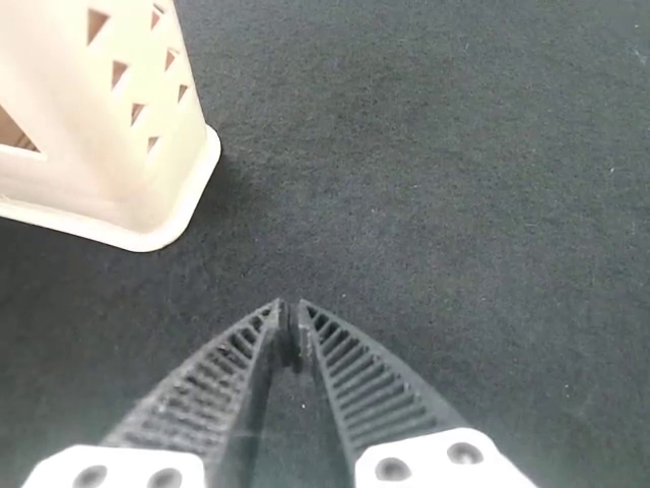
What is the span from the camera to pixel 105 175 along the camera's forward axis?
14.8 centimetres

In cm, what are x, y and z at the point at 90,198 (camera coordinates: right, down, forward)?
(-8.1, -1.3, 16.5)

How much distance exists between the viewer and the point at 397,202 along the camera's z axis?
0.646ft

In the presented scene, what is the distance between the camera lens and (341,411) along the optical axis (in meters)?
0.091

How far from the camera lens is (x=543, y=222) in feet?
0.636

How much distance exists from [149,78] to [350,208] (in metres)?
0.091

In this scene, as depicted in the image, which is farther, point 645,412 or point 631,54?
point 631,54

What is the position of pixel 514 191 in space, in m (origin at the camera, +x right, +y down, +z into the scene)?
(0.085, -0.019, 0.201)

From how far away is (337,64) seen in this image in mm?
233

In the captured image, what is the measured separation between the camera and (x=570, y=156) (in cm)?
20.9

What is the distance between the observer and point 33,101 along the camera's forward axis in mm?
121

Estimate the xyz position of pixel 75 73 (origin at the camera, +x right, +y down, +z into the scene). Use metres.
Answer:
(-0.062, -0.042, 0.118)

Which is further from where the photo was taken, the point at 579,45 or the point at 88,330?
the point at 579,45

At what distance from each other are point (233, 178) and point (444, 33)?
0.458ft

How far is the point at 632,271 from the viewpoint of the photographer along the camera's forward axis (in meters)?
0.184

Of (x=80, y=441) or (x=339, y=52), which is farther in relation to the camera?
(x=339, y=52)

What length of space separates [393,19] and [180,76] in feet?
0.443

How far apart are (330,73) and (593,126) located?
12.7cm

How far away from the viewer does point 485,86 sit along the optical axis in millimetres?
228

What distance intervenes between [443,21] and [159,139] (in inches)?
6.72

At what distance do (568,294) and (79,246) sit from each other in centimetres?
19.3
